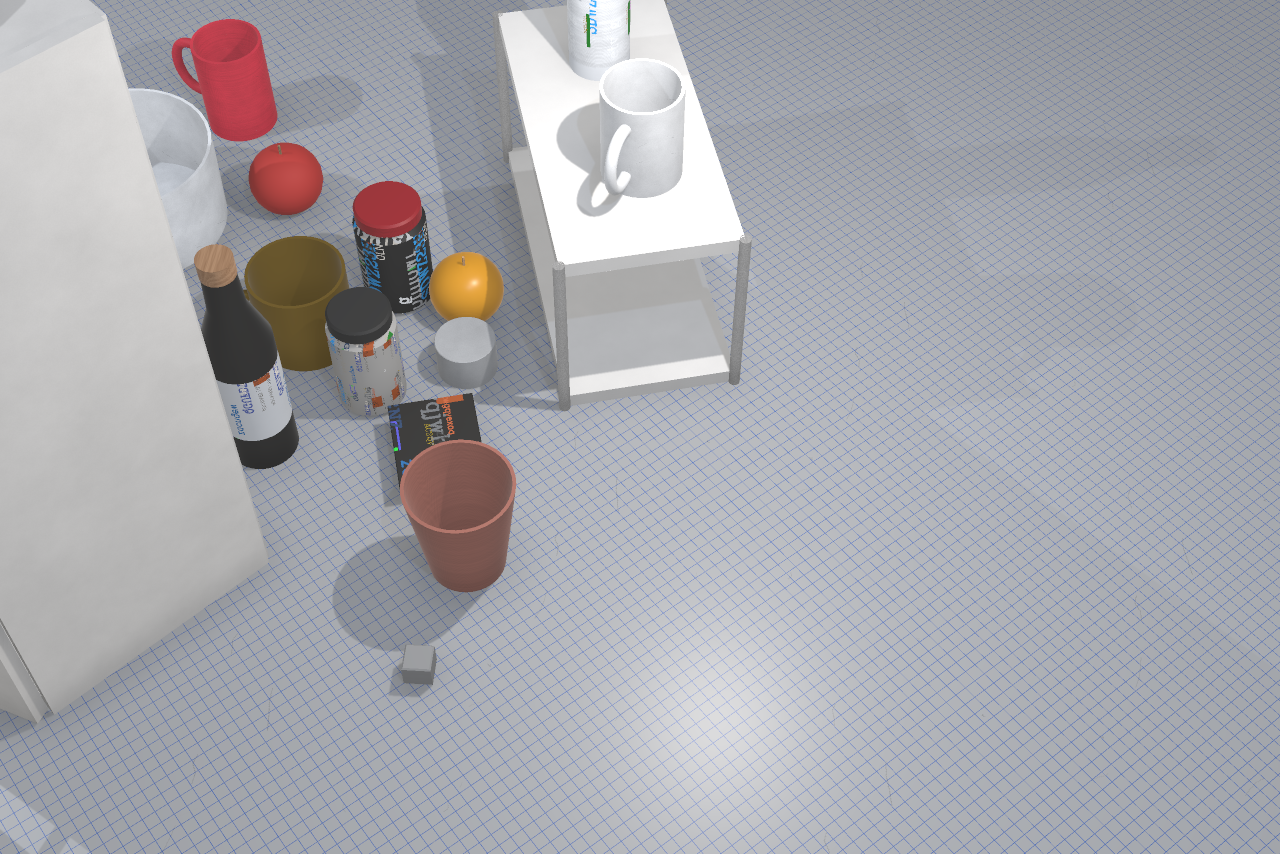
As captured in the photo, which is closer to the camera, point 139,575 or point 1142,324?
point 139,575

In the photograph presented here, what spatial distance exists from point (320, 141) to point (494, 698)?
0.676 meters

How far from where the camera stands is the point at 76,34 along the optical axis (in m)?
0.934

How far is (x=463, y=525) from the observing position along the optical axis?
1.393 meters

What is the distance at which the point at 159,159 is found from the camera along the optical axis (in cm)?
166.8

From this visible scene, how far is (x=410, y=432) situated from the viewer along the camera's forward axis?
1.429 m

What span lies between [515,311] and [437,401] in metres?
0.148

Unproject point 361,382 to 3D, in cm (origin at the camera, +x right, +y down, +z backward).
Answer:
(-24.1, -3.8, -143.2)

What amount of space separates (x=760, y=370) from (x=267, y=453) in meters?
0.445

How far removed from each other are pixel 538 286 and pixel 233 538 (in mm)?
398

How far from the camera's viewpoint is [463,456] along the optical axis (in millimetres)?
1336

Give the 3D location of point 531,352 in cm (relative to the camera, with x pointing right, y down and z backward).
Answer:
(-10.0, -6.8, -152.3)

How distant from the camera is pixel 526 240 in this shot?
1.612m

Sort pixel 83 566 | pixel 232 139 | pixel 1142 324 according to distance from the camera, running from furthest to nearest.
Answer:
1. pixel 232 139
2. pixel 1142 324
3. pixel 83 566

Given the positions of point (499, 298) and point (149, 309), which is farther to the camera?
point (499, 298)

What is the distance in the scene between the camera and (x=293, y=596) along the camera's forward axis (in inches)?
53.47

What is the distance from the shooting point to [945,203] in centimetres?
164.8
